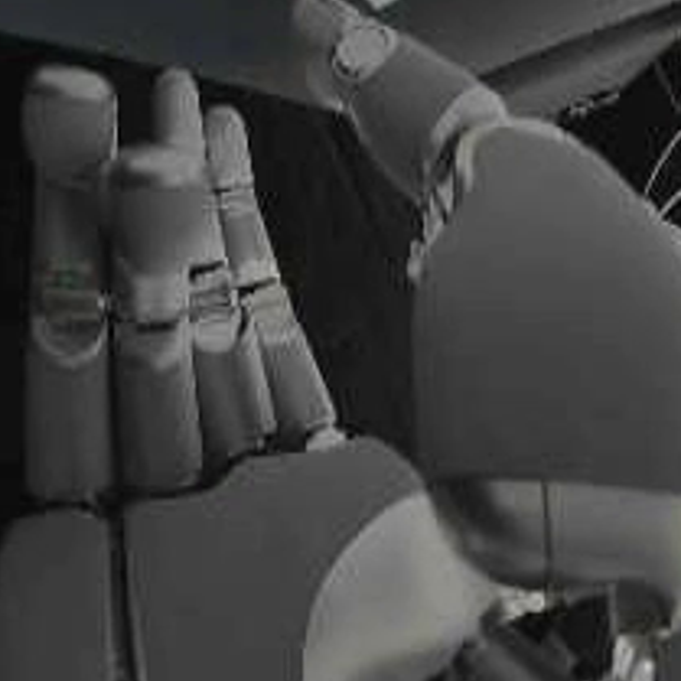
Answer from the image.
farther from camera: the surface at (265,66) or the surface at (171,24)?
surface at (265,66)
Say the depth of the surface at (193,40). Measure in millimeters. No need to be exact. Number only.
282
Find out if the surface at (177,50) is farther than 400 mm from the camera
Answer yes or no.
No
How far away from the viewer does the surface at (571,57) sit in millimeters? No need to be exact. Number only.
757
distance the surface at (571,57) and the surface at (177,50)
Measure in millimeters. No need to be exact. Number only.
827
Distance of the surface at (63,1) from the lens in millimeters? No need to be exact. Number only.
185
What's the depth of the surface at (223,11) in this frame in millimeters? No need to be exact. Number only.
256
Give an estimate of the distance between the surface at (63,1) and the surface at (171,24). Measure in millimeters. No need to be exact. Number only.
83
